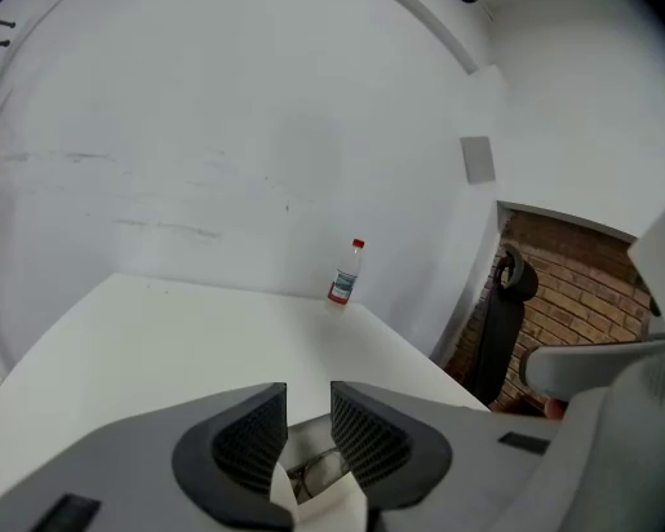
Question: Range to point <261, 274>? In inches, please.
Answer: 21in.

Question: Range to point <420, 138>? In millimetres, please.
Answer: 694mm.

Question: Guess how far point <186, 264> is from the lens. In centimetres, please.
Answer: 43cm.

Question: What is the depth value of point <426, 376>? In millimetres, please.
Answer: 399mm.

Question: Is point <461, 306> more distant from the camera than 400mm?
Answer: Yes.

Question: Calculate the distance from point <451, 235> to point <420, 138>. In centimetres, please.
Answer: 51cm.

